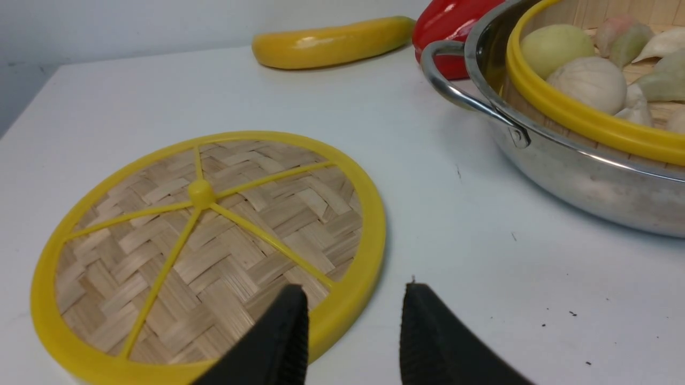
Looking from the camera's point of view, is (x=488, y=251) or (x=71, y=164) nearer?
(x=488, y=251)

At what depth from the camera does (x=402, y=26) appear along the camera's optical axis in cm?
48.0

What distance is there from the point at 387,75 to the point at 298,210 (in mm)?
220

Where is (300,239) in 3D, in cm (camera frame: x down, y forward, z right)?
(2.4, 28.0, -2.6)

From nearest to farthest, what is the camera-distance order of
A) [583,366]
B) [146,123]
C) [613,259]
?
[583,366] < [613,259] < [146,123]

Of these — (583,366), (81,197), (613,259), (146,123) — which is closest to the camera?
(583,366)

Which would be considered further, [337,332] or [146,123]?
[146,123]

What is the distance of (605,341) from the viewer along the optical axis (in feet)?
0.810

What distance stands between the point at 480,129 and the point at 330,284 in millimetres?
201

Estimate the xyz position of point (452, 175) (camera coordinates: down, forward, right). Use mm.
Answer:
(-17, 350, 78)

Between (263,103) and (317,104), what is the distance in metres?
0.050

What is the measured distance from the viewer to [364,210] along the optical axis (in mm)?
303

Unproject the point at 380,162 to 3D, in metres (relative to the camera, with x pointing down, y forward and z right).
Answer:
(-0.027, 0.367, 0.027)

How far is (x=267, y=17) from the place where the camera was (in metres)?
0.516

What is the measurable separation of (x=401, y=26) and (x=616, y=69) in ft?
0.746

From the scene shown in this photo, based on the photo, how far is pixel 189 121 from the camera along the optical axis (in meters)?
0.429

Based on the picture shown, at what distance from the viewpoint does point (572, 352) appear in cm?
24.4

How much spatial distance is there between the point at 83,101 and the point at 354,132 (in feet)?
0.887

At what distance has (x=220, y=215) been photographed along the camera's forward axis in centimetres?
29.1

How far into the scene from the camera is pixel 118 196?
1.053ft

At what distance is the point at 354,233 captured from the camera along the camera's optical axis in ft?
0.945

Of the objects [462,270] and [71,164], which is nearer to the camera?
[462,270]

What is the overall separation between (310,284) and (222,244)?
0.057 m
